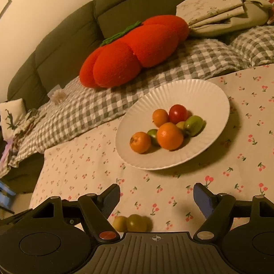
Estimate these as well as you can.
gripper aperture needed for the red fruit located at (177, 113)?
0.034 m
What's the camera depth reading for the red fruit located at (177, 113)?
0.285 m
